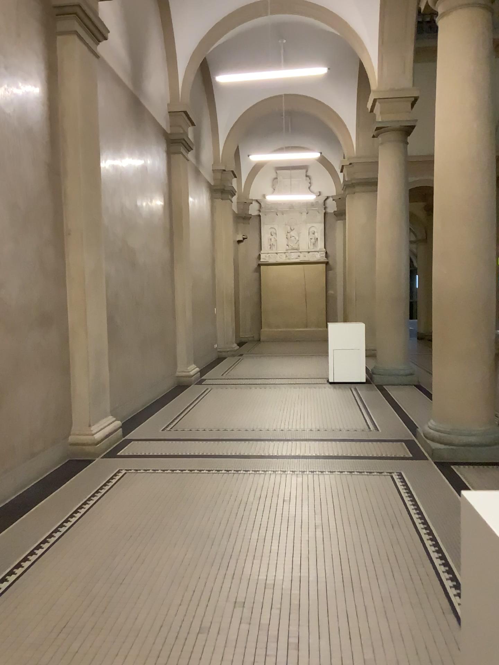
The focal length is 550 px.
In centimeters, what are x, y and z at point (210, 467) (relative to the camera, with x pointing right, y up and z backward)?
(-34, -118, -475)

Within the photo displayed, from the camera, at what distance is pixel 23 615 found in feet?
8.55

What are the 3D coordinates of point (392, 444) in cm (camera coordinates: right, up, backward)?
(128, -102, -498)

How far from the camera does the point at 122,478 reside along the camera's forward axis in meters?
4.50

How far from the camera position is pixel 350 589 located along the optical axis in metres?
2.75

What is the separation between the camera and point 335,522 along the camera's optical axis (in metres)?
3.56

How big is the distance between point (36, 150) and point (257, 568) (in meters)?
3.66

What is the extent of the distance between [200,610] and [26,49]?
4226mm

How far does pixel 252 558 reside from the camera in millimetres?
3086

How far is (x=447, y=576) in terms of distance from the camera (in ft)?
8.86

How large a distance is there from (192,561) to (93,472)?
1.86m

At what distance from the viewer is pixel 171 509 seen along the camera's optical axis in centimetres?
384

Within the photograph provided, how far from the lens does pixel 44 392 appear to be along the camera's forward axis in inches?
190

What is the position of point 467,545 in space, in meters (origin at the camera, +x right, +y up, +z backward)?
(0.49, -0.48, -1.24)

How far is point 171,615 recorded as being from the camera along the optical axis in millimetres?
2568

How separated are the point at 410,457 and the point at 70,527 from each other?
2.79 meters
